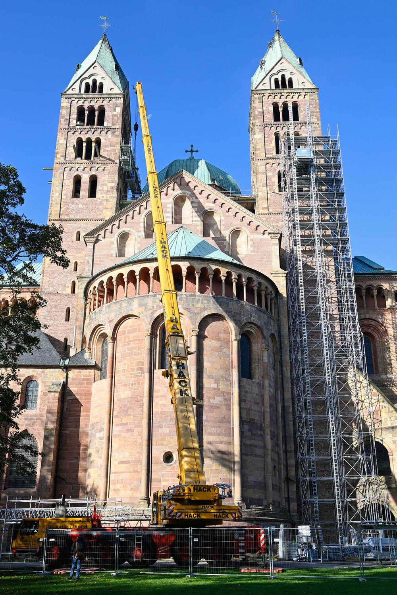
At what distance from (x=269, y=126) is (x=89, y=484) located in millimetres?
36141

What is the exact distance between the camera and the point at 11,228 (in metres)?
24.7

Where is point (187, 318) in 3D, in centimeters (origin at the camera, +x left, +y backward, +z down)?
(57, -3378, 117)

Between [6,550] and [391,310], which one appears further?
[391,310]

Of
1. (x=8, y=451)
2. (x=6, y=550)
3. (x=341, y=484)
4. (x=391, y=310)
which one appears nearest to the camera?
(x=8, y=451)

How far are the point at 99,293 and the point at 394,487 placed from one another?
878 inches

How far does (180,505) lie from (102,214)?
114 feet

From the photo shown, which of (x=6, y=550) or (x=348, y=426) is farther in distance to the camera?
(x=348, y=426)

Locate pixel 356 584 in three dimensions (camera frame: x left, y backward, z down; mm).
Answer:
(-4078, -15945, 7410)

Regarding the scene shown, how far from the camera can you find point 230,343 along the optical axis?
34.4 m

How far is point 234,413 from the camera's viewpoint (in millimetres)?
32594

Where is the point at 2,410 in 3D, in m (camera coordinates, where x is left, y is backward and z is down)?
(7.79, -24.55, 4.49)

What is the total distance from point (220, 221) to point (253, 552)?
2566 centimetres

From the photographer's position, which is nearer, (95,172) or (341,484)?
(341,484)

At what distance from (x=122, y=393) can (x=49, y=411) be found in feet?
16.1

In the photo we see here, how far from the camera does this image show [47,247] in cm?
2558

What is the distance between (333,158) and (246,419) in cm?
2640

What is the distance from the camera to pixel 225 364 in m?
33.7

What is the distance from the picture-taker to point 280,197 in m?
51.9

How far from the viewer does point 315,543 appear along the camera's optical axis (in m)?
29.9

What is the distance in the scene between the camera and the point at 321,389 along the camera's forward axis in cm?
4156

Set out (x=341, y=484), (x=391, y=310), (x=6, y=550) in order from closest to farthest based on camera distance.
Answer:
(x=6, y=550) → (x=341, y=484) → (x=391, y=310)

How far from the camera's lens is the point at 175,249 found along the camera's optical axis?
35781mm
